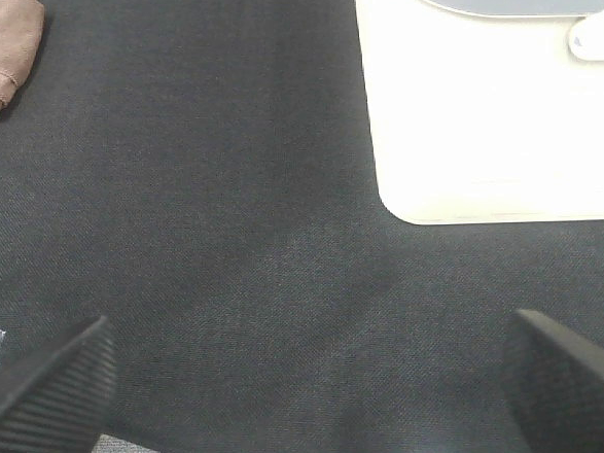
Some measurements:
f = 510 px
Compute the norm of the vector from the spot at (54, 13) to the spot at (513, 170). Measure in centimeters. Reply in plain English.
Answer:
Straight line: 46.6 centimetres.
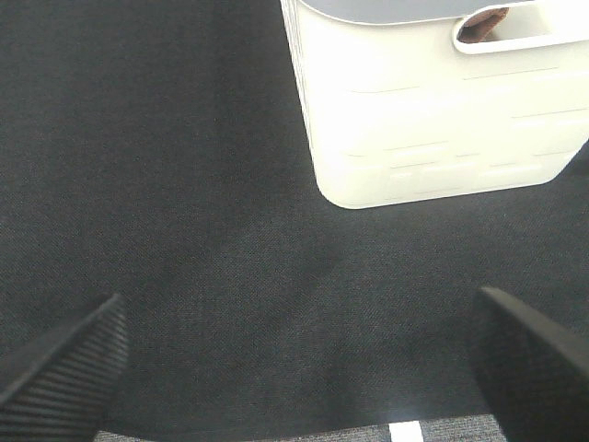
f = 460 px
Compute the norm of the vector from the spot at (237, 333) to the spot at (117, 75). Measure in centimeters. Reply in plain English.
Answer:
Straight line: 31.4 centimetres.
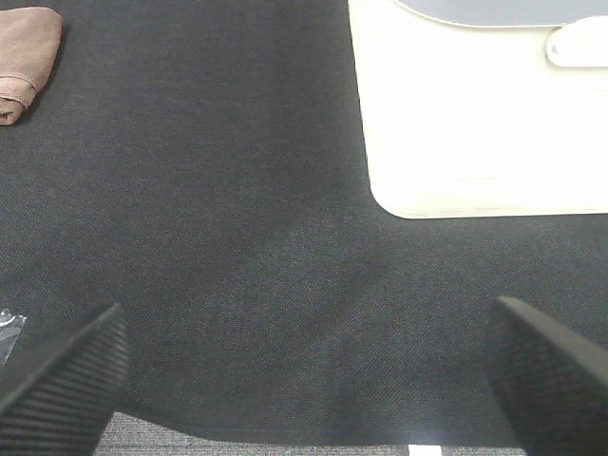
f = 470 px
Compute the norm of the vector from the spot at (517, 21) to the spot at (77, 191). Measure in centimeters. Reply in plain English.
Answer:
Straight line: 34.8 centimetres.
